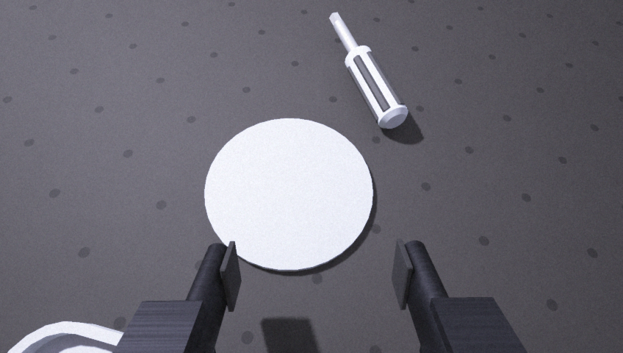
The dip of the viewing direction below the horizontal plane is 62 deg.
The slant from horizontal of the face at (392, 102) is 7 deg.
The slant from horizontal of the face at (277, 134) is 0 deg.
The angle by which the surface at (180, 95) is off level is 0 deg.
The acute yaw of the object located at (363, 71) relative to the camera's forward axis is 25 deg.
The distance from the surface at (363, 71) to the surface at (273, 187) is 3.9 in.
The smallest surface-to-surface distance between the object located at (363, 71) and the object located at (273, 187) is 0.9 in.
